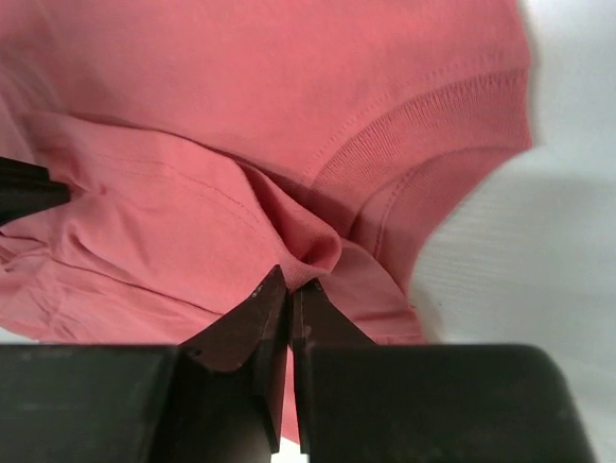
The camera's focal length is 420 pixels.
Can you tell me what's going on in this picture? Black gripper fingers are pinching a fold of a crumpled piece of clothing lying on a pale surface, with another dark object poking in from the left edge.
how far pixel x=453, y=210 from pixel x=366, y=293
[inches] About 1.7 inches.
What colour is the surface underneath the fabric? The surface is white or very pale grey.
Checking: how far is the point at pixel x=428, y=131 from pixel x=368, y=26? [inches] About 1.3 inches.
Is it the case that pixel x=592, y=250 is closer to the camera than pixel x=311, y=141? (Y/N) Y.
